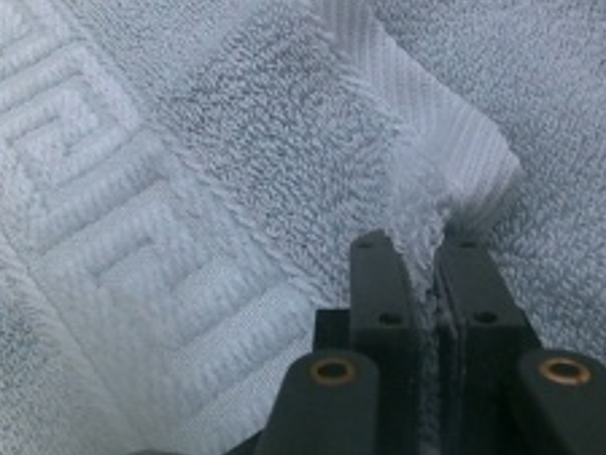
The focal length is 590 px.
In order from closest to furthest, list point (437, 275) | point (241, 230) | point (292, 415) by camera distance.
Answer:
point (292, 415)
point (437, 275)
point (241, 230)

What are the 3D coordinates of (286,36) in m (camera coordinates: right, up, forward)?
(-0.004, 0.048, 0.150)

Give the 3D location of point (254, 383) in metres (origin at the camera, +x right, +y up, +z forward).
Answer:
(-0.008, -0.027, 0.100)

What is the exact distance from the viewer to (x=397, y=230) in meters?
0.108

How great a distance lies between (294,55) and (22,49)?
3.46 inches

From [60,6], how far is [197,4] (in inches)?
1.80

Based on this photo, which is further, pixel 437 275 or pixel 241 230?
pixel 241 230

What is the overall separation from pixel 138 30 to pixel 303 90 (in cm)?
6.3

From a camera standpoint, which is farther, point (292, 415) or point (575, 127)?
point (575, 127)

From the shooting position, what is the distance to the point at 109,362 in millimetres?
112

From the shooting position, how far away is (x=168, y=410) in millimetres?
102

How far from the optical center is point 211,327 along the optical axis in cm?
10.9

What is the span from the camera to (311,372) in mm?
69

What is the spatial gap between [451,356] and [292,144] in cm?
6.7

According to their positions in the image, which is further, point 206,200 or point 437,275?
point 206,200

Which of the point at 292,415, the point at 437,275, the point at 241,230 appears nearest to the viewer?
the point at 292,415

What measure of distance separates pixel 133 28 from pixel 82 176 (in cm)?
5.4

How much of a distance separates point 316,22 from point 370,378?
0.346 feet

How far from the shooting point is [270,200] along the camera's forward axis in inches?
4.88

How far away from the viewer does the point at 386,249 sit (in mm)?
94

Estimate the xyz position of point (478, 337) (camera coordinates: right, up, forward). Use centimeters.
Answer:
(2.3, -1.4, 7.3)

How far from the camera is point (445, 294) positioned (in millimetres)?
85

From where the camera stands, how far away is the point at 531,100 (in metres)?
0.127
